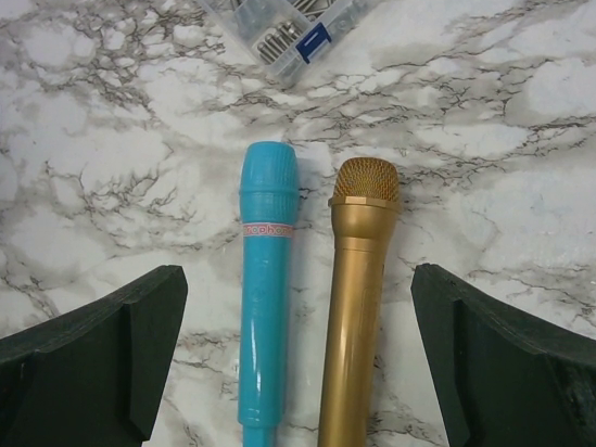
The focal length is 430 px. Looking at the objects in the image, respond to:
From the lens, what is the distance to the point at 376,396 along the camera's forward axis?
29.2cm

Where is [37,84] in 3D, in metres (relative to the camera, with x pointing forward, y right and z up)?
(0.479, -0.289, 0.155)

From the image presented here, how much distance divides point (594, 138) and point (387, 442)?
245 mm

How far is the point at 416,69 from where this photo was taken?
1.057 ft

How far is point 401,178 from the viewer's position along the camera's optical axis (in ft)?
1.02

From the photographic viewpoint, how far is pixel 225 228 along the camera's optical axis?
35.9cm

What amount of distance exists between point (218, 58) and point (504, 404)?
0.38 metres

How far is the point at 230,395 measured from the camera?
0.33m

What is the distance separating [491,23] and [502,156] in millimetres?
104

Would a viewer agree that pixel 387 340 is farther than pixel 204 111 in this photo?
No

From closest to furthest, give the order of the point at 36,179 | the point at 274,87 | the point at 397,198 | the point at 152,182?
the point at 397,198 < the point at 274,87 < the point at 152,182 < the point at 36,179

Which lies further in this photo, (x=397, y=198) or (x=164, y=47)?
(x=164, y=47)

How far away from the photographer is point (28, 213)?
44.7 cm

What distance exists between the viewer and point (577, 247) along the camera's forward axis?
0.862 ft

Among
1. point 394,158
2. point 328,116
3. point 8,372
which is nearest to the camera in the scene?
point 8,372

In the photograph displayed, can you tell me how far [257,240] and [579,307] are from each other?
213 mm

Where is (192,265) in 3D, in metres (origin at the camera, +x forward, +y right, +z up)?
(0.364, -0.089, -0.035)

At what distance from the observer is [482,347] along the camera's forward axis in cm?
9.0

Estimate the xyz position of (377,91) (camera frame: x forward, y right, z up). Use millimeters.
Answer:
(331, 62, 103)

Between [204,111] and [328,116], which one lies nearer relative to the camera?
[328,116]

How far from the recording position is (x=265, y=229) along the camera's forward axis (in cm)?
30.2

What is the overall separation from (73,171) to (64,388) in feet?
1.33

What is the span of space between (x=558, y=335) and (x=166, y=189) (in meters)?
0.35
